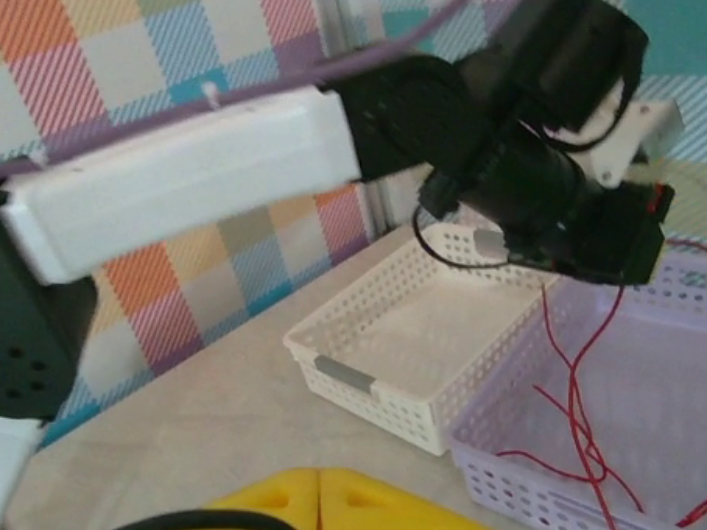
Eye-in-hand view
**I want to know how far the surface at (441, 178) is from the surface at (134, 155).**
About 0.157 m apart.

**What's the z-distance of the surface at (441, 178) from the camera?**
Looks like 0.328 m.

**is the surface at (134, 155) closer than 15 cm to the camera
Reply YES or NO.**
NO.

